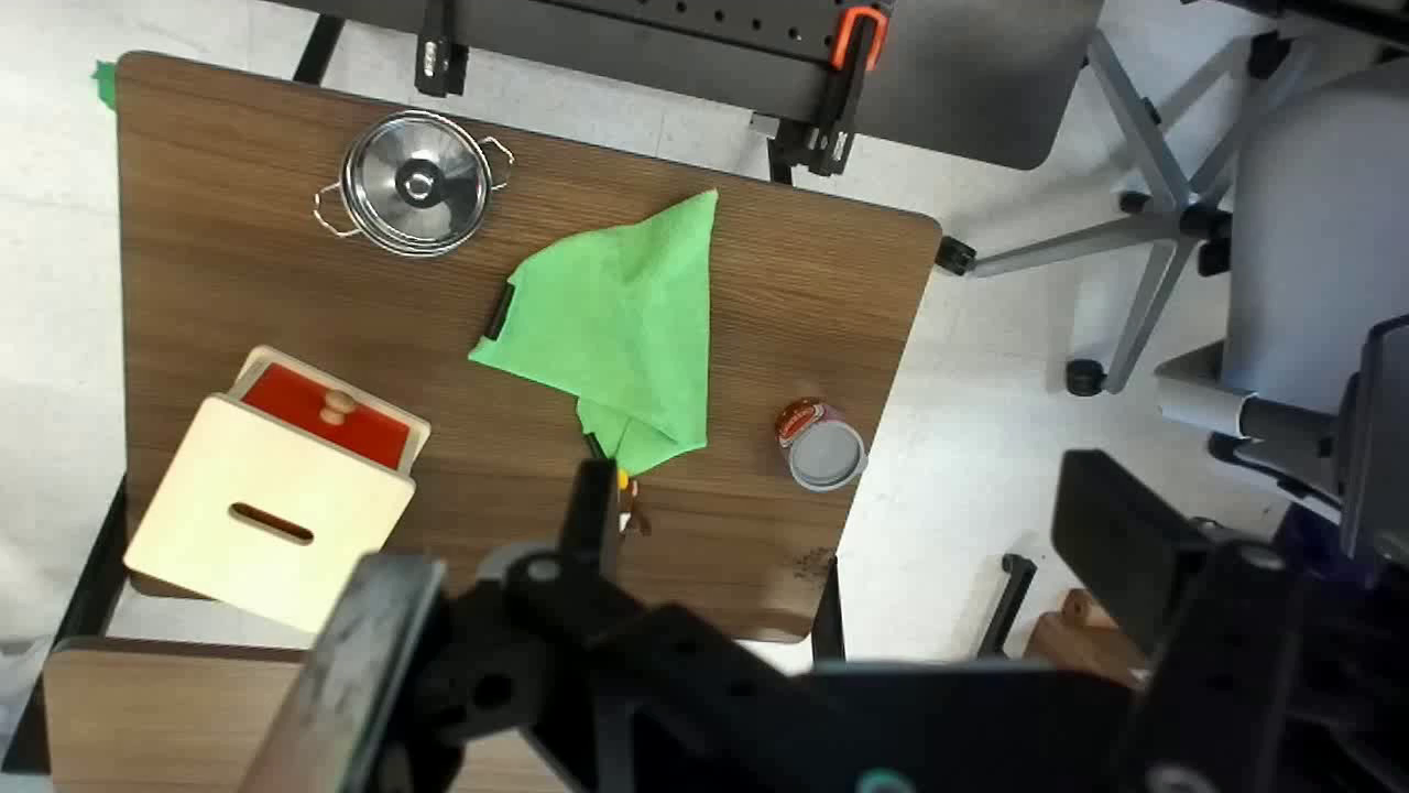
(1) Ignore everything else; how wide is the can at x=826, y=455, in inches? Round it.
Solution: ~3 in
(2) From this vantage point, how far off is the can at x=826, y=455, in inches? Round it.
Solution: ~27 in
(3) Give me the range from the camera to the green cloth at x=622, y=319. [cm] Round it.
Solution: ~62 cm
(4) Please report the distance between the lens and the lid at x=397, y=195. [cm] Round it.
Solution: ~56 cm
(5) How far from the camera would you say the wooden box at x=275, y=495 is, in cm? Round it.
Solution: ~56 cm
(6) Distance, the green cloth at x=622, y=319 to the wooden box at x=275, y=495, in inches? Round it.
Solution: ~11 in
